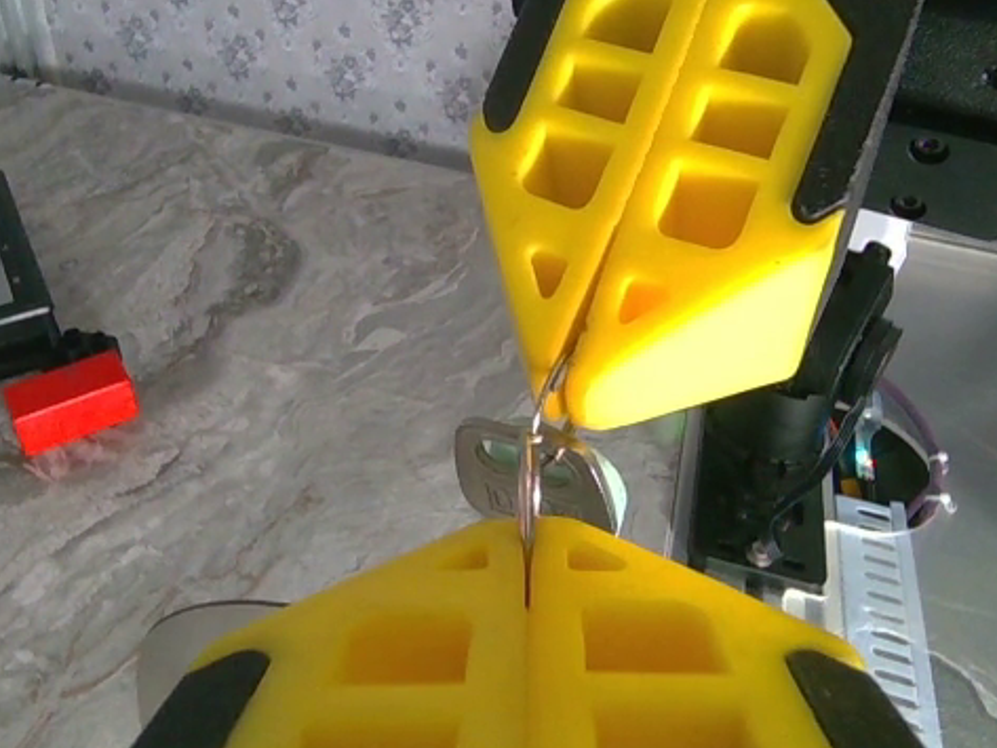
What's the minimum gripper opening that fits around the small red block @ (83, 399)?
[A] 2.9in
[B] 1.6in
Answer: B
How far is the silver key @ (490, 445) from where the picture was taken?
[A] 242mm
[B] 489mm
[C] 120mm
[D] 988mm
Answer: C
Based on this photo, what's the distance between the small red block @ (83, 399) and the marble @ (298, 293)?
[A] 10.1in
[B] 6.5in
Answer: B
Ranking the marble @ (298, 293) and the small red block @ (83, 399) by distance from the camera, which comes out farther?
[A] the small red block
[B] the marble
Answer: B
